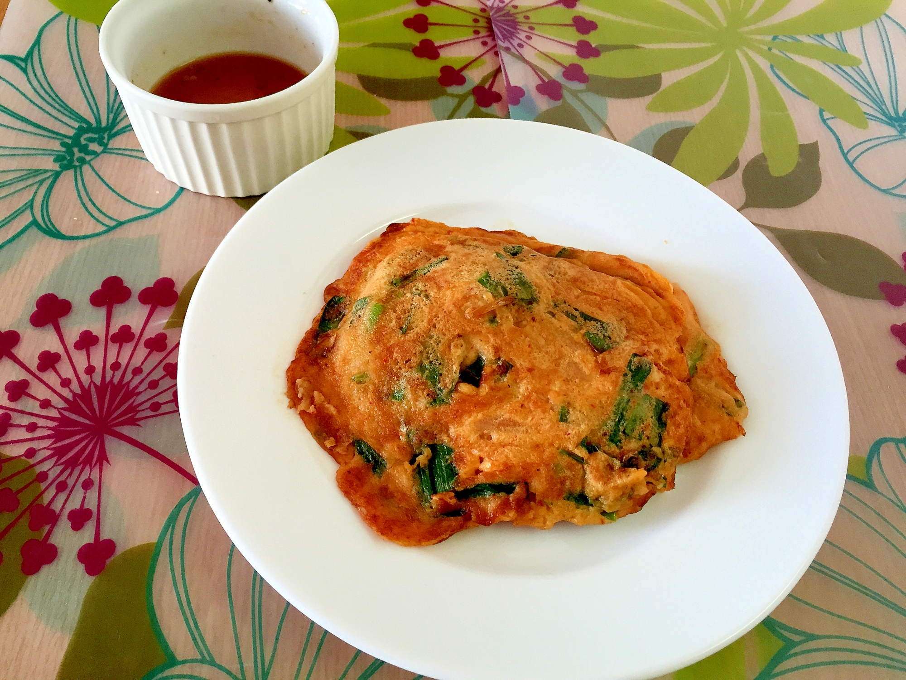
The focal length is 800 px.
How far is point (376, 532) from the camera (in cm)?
23.6
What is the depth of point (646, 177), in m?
0.31
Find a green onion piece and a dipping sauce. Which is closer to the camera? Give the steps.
Green onion piece: pixel (636, 408), depth ≈ 25.2 cm
Dipping sauce: pixel (228, 79), depth ≈ 31.5 cm
Depths: 25.2 < 31.5
Closer to the camera: green onion piece
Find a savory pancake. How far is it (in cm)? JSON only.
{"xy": [507, 382], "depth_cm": 25.1}
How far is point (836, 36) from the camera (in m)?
0.43
